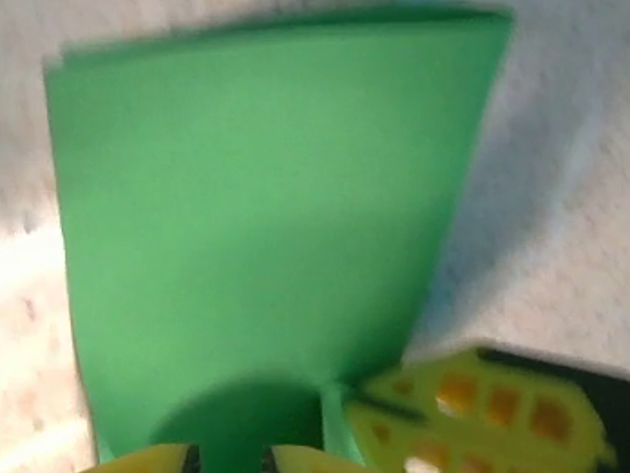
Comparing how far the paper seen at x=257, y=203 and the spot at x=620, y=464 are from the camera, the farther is the spot at x=620, y=464.
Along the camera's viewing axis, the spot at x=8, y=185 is 10.1cm out.
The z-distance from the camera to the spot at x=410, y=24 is 14.0cm.
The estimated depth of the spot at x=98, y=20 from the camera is 10.1cm.
